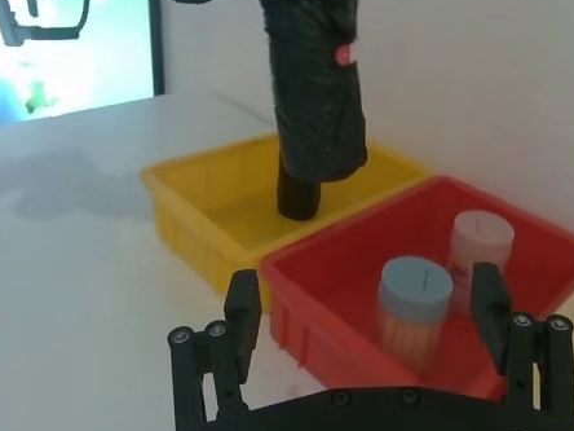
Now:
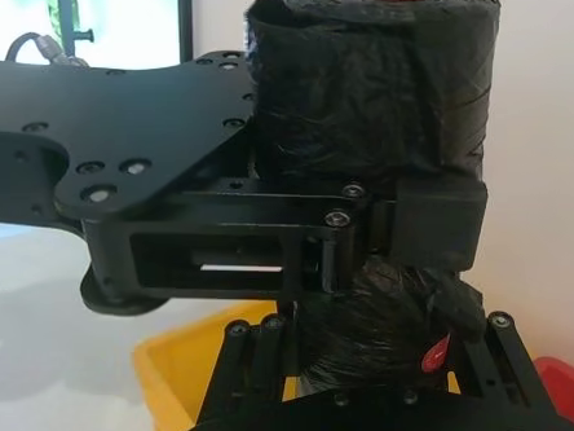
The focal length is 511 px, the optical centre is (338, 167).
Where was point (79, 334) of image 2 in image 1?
[87, 187]
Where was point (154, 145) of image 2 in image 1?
out of view
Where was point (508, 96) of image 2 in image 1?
out of view
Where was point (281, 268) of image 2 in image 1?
out of view
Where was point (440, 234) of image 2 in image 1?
out of view
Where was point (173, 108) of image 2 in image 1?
out of view
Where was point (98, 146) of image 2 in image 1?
out of view
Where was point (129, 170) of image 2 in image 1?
out of view
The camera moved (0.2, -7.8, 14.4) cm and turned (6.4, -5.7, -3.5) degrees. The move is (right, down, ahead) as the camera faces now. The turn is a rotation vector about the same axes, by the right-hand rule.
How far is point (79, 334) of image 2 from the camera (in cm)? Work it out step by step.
In image 1: (87, 187)
Lens distortion: small
Corrected for the turn = (87, 187) rotated by (-6.4, 5.7, 3.5) degrees = (143, 229)
Parallax in y = 229 - 334 = -105 px
Pixels from centre = 229 - 167 = 62 px
Depth = (focal length · move down - pixels from centre · move ahead) / parallax = (511 · (-7.8) - 62 · 14.4) / (-105) = (-3985.8 - 892.8) / (-105) = -4878.6 / (-105) = 46.5 cm
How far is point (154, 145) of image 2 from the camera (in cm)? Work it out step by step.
In image 1: out of view, so can't triangulate
Depth ≈ 10.2 cm
